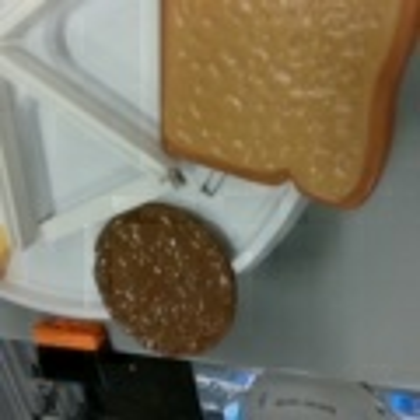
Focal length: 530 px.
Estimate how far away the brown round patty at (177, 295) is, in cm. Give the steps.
Physical span ≈ 7.0 cm
Opposite edges: (123, 214), (210, 345)
Span in pixels = √((210 - 123)² + (345 - 214)²) = 157 px
Distance = focal length × physical span / span in pixels = 530 × 7.0 / 157 = 23.6 cm
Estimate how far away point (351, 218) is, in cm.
29.6
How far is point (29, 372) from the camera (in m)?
0.624
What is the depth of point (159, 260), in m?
0.234
